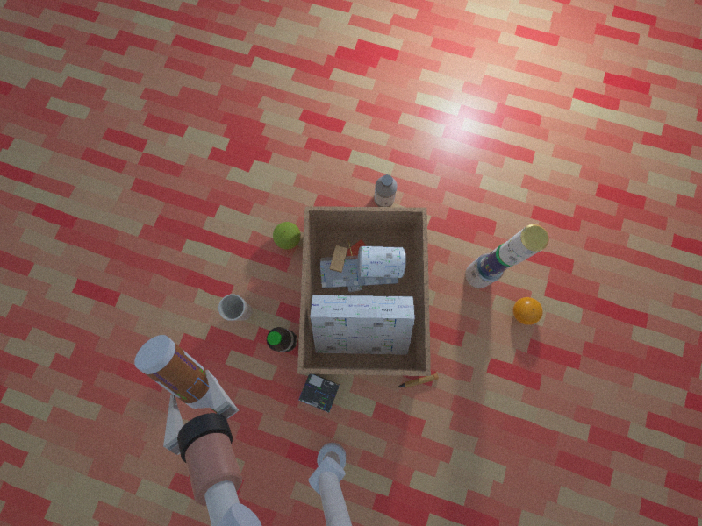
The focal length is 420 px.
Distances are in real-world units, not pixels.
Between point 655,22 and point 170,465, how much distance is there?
193.2cm

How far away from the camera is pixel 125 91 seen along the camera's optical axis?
1.30m

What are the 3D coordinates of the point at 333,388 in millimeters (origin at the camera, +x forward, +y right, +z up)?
(1069, -46, -323)

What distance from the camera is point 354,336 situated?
3.335 feet

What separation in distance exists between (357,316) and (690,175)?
106.4 centimetres

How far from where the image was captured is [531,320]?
3.500 feet

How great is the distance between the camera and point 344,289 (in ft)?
3.77

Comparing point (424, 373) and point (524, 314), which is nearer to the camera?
point (424, 373)

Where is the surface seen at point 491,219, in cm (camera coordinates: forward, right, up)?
(118.7, 40.2, 12.4)

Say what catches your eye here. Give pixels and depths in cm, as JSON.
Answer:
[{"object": "marker", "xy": [419, 380], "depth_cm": 108.1}, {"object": "can", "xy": [524, 245], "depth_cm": 78.5}, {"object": "bottle", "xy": [175, 371], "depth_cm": 70.8}]

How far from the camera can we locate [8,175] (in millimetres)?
1248

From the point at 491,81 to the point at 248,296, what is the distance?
978mm

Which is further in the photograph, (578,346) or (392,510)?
(578,346)

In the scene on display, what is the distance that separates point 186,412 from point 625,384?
1146mm

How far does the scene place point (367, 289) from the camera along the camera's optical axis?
3.765 ft

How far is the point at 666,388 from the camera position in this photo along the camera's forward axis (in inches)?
42.44

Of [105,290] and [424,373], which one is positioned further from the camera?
[105,290]

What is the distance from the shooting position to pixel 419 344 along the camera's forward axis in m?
1.03
